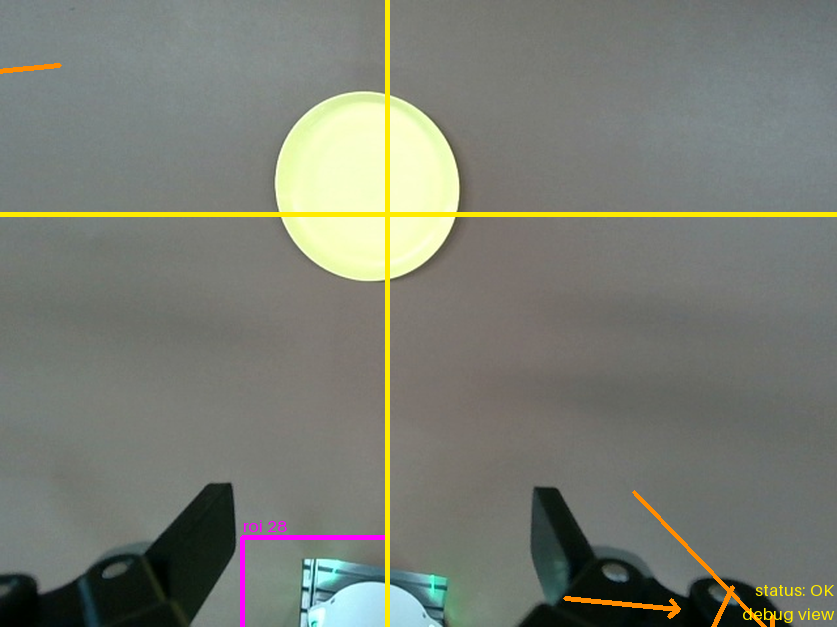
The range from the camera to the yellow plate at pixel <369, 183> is 0.515 meters.
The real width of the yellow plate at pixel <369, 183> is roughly 0.186 meters.
